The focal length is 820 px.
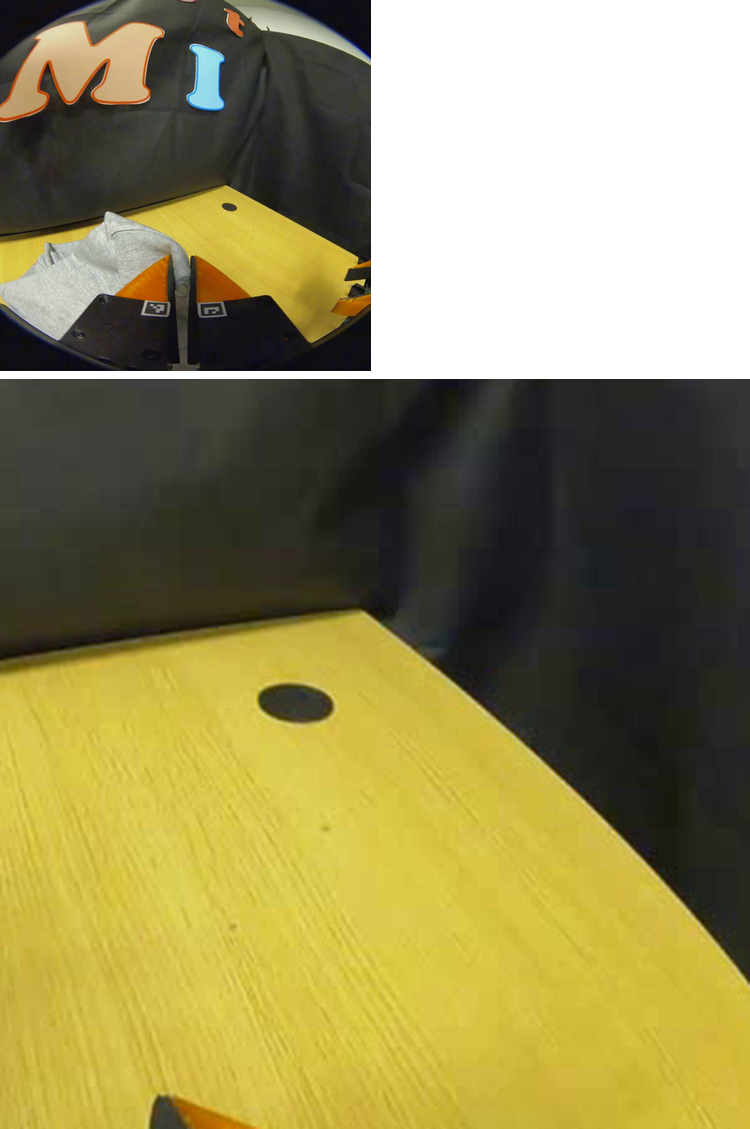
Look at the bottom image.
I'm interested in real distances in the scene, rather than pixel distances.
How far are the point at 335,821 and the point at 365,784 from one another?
0.160 feet

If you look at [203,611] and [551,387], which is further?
[551,387]

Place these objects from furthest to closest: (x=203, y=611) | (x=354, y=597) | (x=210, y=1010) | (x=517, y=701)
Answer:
(x=517, y=701) > (x=354, y=597) > (x=203, y=611) > (x=210, y=1010)

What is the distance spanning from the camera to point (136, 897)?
0.398 metres

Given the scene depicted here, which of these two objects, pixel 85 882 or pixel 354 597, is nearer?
pixel 85 882

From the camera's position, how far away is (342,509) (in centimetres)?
73.1

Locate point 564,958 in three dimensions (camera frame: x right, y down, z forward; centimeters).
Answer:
(11.4, 11.7, 42.5)

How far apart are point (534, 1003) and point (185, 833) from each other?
225 millimetres

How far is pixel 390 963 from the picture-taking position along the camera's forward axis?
0.397m

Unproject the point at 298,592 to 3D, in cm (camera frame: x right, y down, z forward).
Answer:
(-6.4, -16.6, 73.2)

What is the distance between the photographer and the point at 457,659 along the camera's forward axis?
94.5cm

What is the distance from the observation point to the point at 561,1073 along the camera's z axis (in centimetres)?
36.0

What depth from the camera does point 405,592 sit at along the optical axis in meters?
0.864

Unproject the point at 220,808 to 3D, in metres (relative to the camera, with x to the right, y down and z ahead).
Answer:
(-0.093, 0.037, 0.475)

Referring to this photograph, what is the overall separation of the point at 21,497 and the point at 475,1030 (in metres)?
0.499

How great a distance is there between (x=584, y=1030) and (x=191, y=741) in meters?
0.326

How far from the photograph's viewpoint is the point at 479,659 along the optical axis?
97.4 centimetres

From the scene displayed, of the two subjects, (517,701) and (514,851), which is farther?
(517,701)

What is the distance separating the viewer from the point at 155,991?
351 mm

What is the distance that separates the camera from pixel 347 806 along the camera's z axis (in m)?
0.499

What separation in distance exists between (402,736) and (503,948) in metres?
0.207

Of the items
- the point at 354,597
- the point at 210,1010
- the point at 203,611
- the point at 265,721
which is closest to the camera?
the point at 210,1010

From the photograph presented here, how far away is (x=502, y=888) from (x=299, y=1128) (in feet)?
0.660
